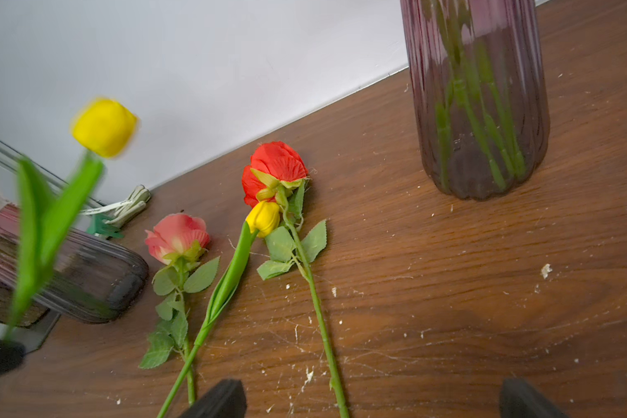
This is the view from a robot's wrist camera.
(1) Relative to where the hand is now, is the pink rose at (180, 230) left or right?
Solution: left
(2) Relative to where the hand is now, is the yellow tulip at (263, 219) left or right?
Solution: left
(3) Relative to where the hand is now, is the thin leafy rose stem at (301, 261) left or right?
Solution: left
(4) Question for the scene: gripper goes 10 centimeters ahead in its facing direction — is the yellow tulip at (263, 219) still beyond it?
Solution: yes
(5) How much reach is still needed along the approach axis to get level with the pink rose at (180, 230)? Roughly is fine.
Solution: about 27 centimeters
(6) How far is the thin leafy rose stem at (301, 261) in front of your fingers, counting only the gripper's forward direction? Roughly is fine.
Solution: about 18 centimeters
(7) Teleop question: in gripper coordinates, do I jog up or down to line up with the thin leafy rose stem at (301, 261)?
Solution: down
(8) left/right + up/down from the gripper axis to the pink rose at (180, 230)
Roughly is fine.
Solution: 24 centimeters left and 7 centimeters down
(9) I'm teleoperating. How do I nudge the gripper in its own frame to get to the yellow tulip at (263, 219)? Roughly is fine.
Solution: 11 centimeters left, 4 centimeters down and 24 centimeters forward
